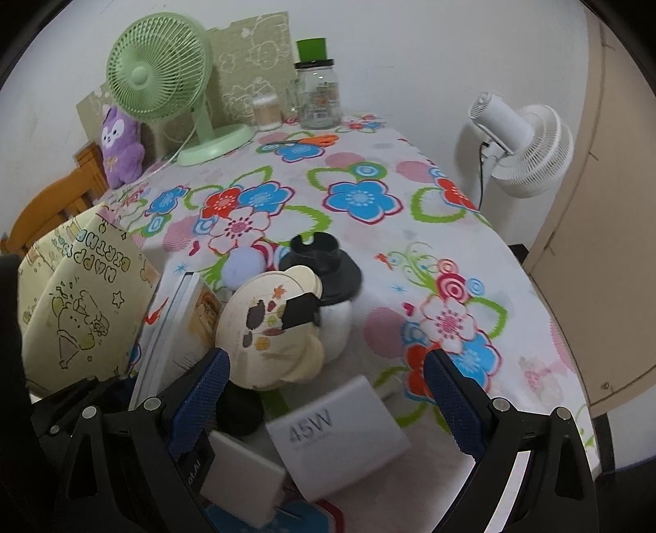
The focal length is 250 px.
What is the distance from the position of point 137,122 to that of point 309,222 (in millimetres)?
535

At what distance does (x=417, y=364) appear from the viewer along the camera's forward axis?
141 mm

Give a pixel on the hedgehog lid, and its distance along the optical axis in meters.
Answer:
[266, 324], 0.137 meters

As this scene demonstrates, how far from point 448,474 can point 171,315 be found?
18.5 cm

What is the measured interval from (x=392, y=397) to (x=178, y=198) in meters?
0.36

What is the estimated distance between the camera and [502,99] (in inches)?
18.01

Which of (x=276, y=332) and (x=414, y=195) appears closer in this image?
(x=276, y=332)

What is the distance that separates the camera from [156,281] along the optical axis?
20.4cm

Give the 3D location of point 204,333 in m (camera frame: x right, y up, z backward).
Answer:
(-0.078, -0.034, -0.148)

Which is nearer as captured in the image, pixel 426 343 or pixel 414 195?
pixel 426 343

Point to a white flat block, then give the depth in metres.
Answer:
(245, 476), 0.089 metres

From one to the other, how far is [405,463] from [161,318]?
164mm

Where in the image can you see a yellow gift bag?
[77,312]

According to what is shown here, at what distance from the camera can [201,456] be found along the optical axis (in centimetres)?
7.3

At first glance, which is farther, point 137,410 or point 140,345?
point 140,345

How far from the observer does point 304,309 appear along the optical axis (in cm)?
13.3

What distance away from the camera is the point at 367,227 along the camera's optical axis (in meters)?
0.22

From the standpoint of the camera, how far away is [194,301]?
0.467 feet

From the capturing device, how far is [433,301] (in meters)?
0.17

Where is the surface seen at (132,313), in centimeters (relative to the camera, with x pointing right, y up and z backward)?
(-16.5, -2.8, -16.8)
